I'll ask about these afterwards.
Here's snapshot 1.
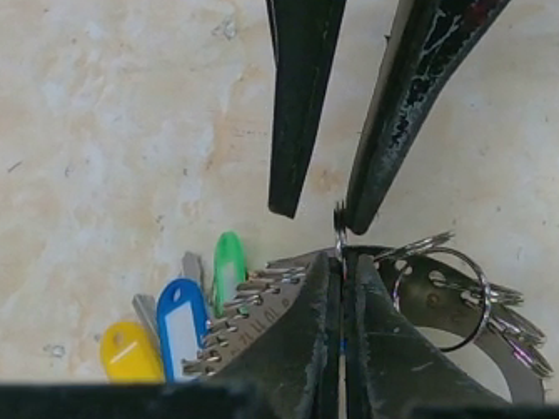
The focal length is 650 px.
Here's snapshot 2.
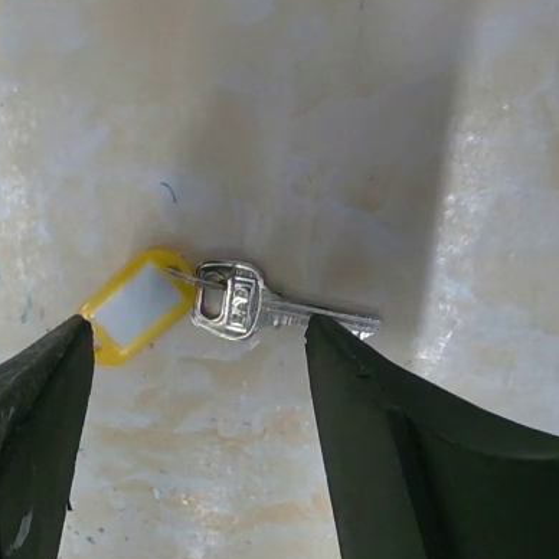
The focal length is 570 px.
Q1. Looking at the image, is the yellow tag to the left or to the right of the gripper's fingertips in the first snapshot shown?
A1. left

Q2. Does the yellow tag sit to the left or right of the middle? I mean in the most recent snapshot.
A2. left

